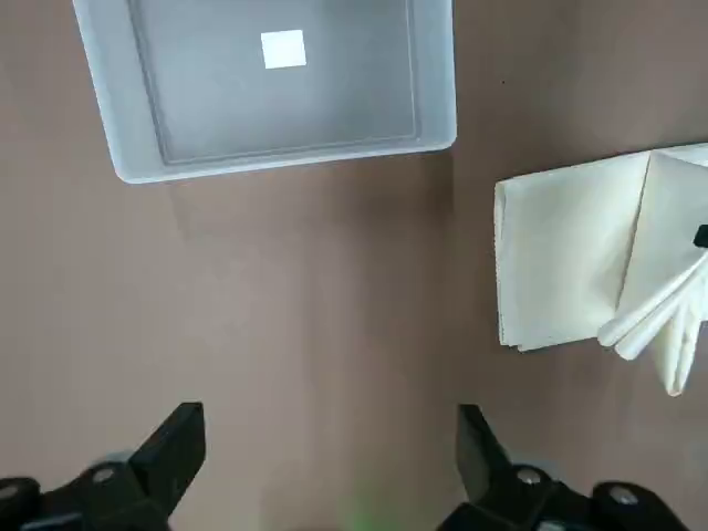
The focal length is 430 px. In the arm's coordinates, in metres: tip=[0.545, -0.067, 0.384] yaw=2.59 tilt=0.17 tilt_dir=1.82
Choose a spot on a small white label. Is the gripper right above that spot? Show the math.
Small white label: pixel (283, 47)
Spot straight below the gripper: (314, 236)
Offset right in the picture ≈ -0.027 m
Offset up in the picture ≈ 0.214 m
Picture right, in the arm's axes = (cos(yaw), sin(yaw)) = (cos(2.59), sin(2.59)) = (-0.852, 0.524)
Picture up, in the arm's axes = (-sin(yaw), cos(yaw)) = (-0.524, -0.852)
Move = offset right × picture right + offset up × picture up = -0.027 × (-0.852, 0.524) + 0.214 × (-0.524, -0.852) = (-0.089, -0.196) m
Target = tip + move = (0.545, -0.067) + (-0.089, -0.196) = (0.456, -0.263) m
Distance to move = √((-0.089)² + (-0.196)²) = 0.215 m
Lined up (within 0.02 m)? 0.215 ≥ 0.02, so no
